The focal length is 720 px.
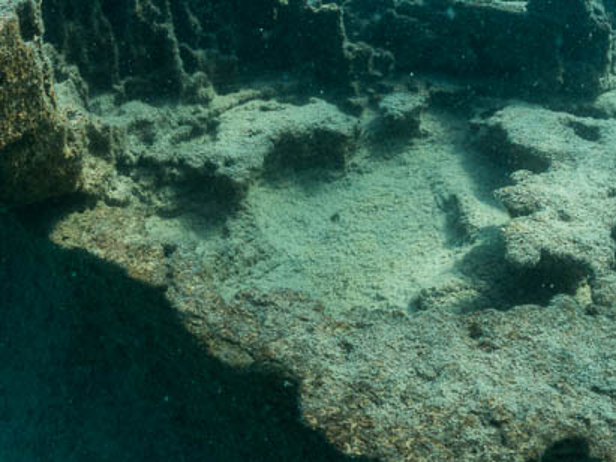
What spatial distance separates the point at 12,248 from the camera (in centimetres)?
615

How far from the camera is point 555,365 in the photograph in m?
3.70

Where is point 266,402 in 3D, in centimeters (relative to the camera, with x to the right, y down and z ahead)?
(-20, 91, 402)

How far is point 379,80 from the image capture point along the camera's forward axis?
7.24m

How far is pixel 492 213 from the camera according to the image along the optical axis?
5.43 metres

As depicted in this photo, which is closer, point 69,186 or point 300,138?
point 69,186

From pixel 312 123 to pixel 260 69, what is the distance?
63.5 inches

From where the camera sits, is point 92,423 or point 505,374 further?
point 92,423

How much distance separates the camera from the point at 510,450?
3.30 m

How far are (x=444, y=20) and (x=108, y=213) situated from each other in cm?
428

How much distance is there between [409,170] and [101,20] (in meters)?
3.06

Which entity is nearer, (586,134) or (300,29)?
(586,134)

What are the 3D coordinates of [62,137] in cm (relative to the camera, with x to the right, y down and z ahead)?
(-152, -61, 475)

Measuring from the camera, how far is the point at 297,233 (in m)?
5.67

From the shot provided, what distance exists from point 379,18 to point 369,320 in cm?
486

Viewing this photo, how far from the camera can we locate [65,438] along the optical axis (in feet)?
18.4

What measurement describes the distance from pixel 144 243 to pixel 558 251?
8.81 feet

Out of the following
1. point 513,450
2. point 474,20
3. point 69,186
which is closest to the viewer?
point 513,450

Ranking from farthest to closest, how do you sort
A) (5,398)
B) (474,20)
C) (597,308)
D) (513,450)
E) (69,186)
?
1. (474,20)
2. (5,398)
3. (69,186)
4. (597,308)
5. (513,450)

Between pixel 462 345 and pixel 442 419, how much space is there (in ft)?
1.71

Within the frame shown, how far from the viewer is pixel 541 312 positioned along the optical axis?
405cm

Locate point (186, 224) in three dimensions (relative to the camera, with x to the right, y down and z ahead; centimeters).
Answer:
(-91, -7, 575)

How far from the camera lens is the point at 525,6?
23.8ft
